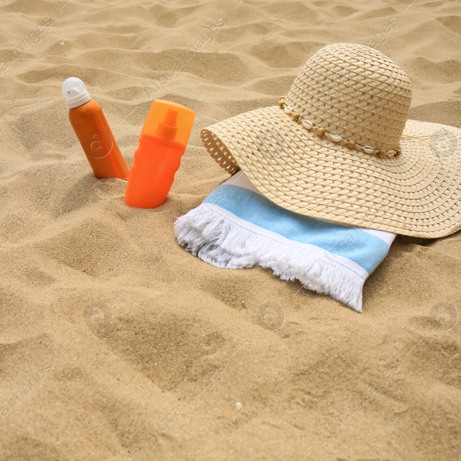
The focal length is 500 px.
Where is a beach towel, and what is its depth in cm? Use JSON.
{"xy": [281, 241], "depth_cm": 68.0}
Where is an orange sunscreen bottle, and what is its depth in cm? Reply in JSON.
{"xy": [159, 153], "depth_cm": 71.5}
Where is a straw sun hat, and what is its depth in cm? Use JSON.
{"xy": [354, 149], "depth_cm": 72.7}
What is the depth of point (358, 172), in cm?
70.3
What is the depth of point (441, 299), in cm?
62.2
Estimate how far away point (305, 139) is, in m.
0.735
